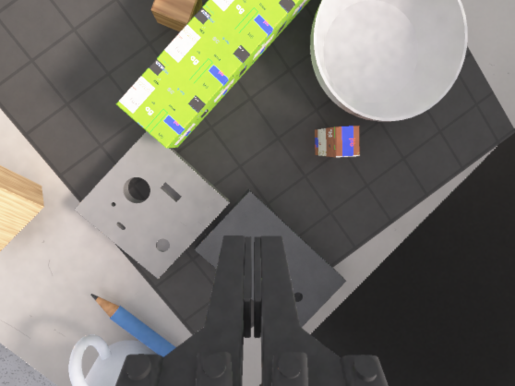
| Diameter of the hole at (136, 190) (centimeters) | 2.6 |
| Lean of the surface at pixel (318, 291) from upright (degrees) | 90 |
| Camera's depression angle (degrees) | 80 |
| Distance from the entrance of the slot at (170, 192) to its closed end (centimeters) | 1.1 |
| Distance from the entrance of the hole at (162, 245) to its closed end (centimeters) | 0.5 |
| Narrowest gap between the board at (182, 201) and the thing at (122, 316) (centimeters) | 5.3 |
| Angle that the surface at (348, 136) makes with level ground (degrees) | 0 |
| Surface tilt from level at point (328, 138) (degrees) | 90 |
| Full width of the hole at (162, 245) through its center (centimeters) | 1.4 |
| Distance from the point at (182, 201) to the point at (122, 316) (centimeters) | 13.6 |
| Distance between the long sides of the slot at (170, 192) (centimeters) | 0.8 |
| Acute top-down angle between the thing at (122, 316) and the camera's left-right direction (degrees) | 42 |
